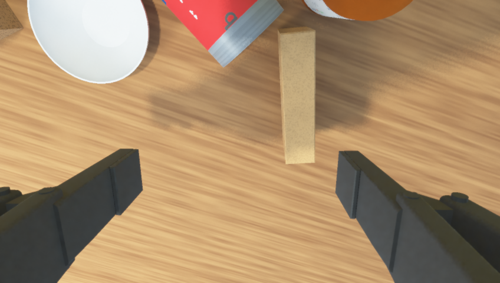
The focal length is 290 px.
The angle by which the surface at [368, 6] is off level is 68 deg.
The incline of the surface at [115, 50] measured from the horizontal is 31 deg.
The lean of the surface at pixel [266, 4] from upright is 39 deg.
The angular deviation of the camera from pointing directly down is 25 deg.
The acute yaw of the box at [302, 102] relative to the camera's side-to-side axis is 85 deg.
